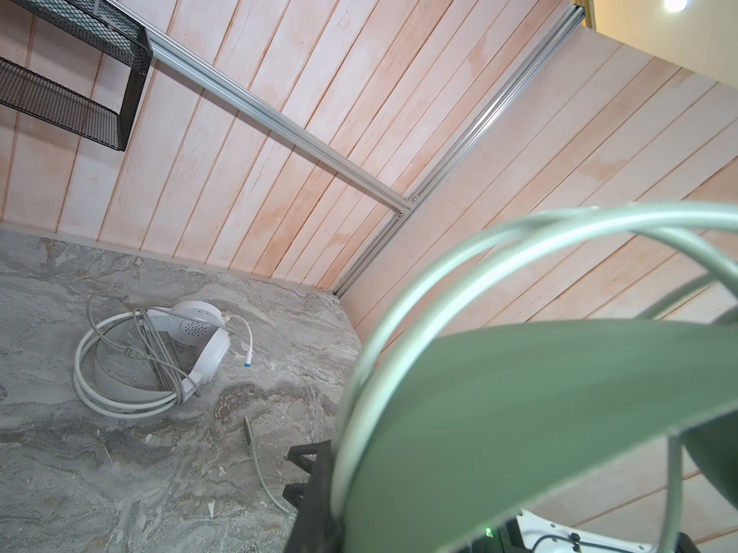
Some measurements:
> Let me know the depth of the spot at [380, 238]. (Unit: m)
1.042 m
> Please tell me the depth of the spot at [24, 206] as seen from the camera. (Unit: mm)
496 mm
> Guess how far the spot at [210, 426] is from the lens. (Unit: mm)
493 mm
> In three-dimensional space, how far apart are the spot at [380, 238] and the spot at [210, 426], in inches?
28.2 in
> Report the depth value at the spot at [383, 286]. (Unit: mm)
1041 mm
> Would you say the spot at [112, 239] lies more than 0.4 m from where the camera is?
yep
